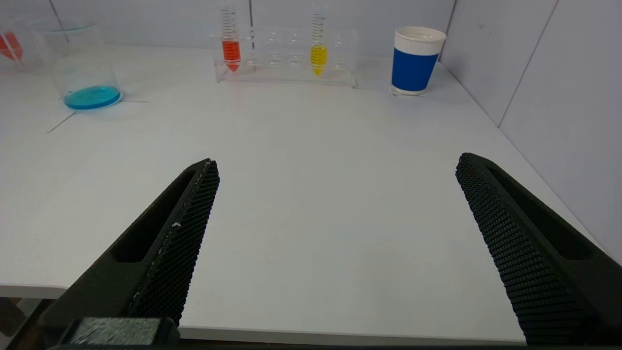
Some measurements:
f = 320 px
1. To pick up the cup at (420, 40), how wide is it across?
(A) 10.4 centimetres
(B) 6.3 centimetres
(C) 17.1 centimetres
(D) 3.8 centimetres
(B) 6.3 centimetres
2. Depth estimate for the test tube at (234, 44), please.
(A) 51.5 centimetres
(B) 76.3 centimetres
(A) 51.5 centimetres
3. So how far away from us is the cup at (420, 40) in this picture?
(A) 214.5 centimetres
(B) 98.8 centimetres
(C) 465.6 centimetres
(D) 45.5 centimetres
(D) 45.5 centimetres
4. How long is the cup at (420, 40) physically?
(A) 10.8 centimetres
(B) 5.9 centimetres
(A) 10.8 centimetres
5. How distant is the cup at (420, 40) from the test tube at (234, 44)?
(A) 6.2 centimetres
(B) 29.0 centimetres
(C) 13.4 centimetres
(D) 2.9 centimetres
(B) 29.0 centimetres
